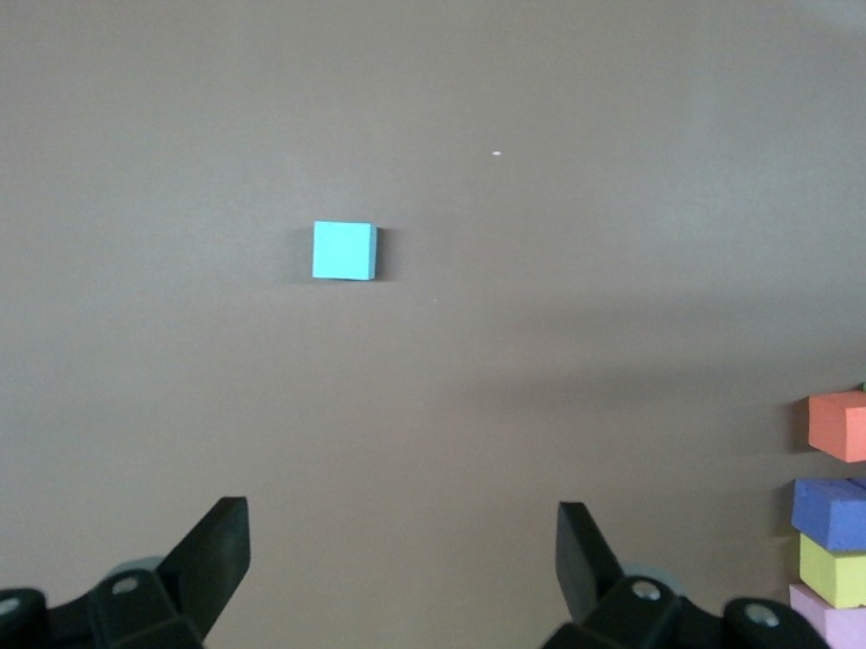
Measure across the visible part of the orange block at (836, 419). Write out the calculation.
True size: about 7.3 cm
Edge pixels: (836, 394), (836, 457)
Size in the image = 457 - 394 = 63 px
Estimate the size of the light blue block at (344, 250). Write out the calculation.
True size: about 6.3 cm
Edge pixels: (314, 249), (375, 252)
Size in the image = sqrt((375 - 314)^2 + (252 - 249)^2) = 61 px
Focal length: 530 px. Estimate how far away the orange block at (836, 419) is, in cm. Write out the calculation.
Distance from the camera = focal length * true size / size in the image = 530 * 7.3 / 63 = 61.4 cm
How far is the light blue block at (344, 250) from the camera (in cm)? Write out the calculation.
Distance from the camera = focal length * true size / size in the image = 530 * 6.3 / 61 = 54.7 cm
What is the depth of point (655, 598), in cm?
10.1
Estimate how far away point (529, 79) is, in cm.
58.5
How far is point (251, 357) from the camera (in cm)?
62.7
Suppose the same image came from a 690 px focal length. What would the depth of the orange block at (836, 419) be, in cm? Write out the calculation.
Distance from the camera = focal length * true size / size in the image = 690 * 7.3 / 63 = 80.0 cm
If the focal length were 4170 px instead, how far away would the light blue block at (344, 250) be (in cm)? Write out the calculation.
Distance from the camera = focal length * true size / size in the image = 4170 * 6.3 / 61 = 430.7 cm
